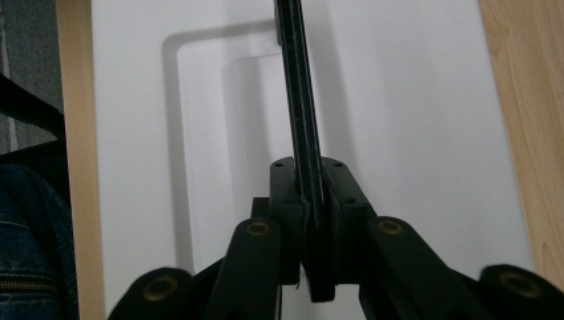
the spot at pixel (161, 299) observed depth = 5.2 centimetres
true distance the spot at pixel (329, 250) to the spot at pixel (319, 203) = 1.3 centimetres
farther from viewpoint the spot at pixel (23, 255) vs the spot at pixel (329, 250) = the spot at pixel (23, 255)
